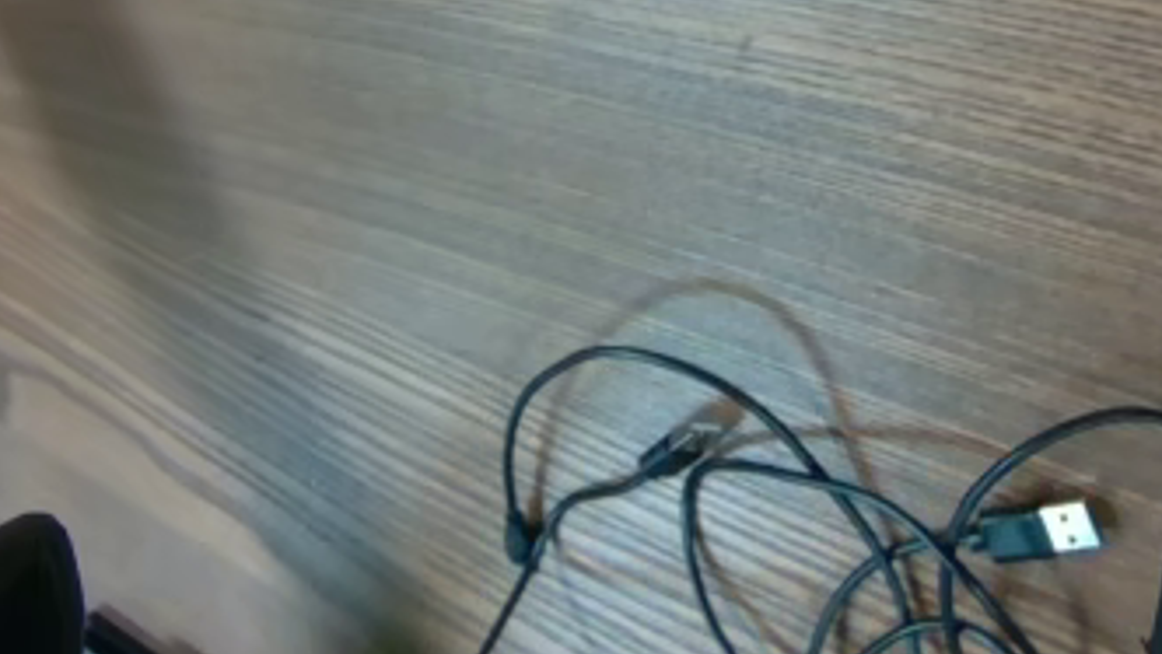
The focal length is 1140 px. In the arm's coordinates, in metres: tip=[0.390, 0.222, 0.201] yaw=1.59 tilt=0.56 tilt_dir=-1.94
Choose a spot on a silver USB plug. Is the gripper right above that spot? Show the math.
Silver USB plug: pixel (1058, 533)
Spot straight below the gripper: (1082, 140)
Offset right in the image ≈ 0.004 m
Offset up in the image ≈ -0.102 m
Image right, in the arm's axes = (cos(yaw), sin(yaw)) = (cos(1.59), sin(1.59)) = (-0.019, 1.000)
Image up, in the arm's axes = (-sin(yaw), cos(yaw)) = (-1.000, -0.019)
Move = offset right × image right + offset up × image up = 0.004 × (-0.019, 1.000) + (-0.102) × (-1.000, -0.019) = (0.102, 0.006) m
Goal = tip + move = (0.390, 0.222) + (0.102, 0.006) = (0.492, 0.228) m
Length of the move = √(0.102² + 0.006²) = 0.102 m
Lined up (within 0.02 m)? 0.102 ≥ 0.02, so no
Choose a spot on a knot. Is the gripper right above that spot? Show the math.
Knot: pixel (957, 543)
Spot straight below the gripper: (1082, 140)
Offset right in the image ≈ -0.022 m
Offset up in the image ≈ -0.116 m
Image right, in the arm's axes = (cos(yaw), sin(yaw)) = (cos(1.59), sin(1.59)) = (-0.019, 1.000)
Image up, in the arm's axes = (-sin(yaw), cos(yaw)) = (-1.000, -0.019)
Move = offset right × image right + offset up × image up = -0.022 × (-0.019, 1.000) + (-0.116) × (-1.000, -0.019) = (0.116, -0.020) m
Goal = tip + move = (0.390, 0.222) + (0.116, -0.020) = (0.506, 0.202) m
Length of the move = √(0.116² + (-0.020)²) = 0.118 m
Lined up (within 0.02 m)? 0.118 ≥ 0.02, so no
